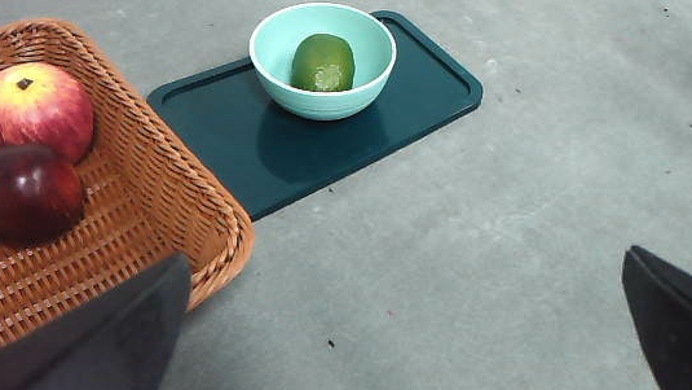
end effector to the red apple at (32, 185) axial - 218 millimeters
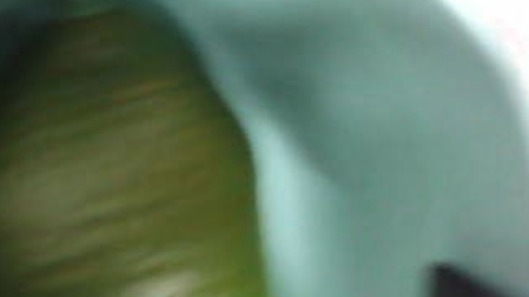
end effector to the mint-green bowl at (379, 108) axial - 21 millimeters
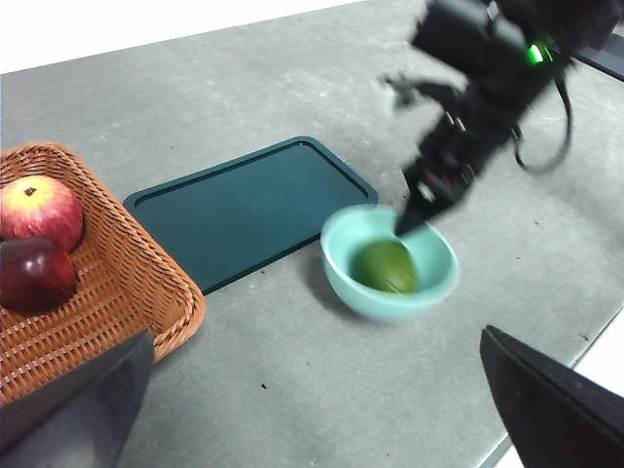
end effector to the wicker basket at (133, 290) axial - 255 millimeters
